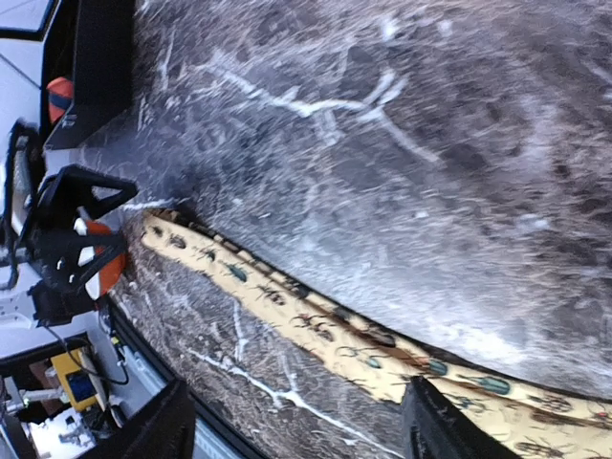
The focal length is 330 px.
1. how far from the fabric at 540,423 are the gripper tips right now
13.8 centimetres in a straight line.
